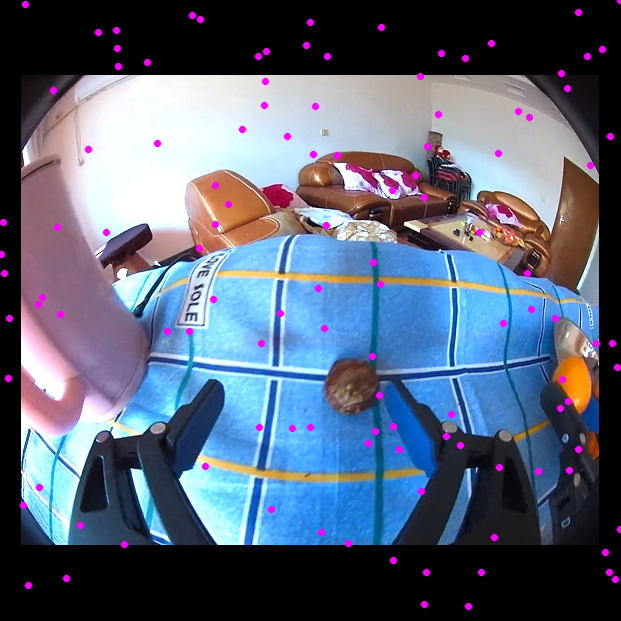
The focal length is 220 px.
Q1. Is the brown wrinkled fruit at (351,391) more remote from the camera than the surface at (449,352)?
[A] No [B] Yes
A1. [A]

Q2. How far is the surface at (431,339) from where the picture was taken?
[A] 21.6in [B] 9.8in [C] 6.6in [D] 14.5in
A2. [C]

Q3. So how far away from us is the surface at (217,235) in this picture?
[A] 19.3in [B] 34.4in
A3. [B]

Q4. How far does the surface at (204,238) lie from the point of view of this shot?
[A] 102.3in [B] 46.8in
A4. [B]

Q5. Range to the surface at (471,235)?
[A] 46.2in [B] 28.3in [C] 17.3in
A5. [A]

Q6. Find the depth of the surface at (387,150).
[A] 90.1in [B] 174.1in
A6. [A]

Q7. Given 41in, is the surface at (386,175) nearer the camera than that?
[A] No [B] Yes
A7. [A]

